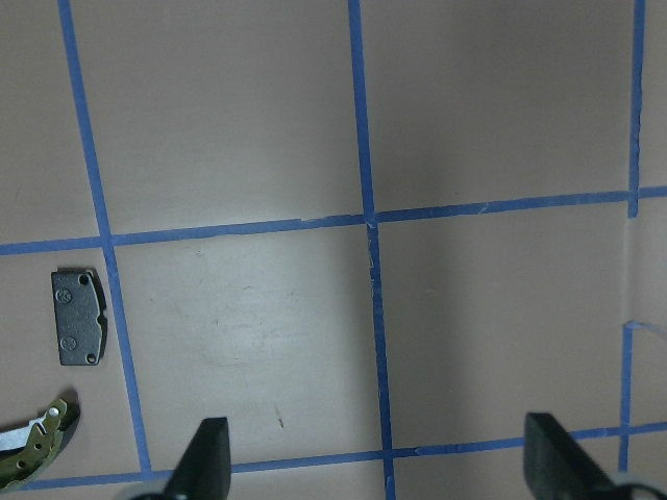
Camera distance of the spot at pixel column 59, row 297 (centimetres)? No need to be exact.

approximately 44 centimeters

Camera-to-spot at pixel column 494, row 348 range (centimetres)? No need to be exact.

approximately 48 centimeters

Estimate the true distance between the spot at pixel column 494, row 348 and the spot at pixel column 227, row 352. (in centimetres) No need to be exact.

approximately 26 centimeters

